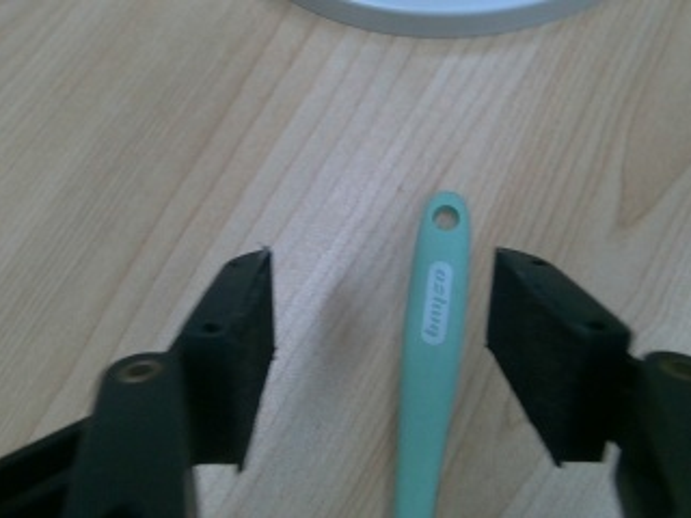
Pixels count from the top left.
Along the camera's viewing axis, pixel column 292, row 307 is 15.4 cm out.
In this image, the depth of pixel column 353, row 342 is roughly 15.1 cm.
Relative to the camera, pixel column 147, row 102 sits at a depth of 16.6 cm.
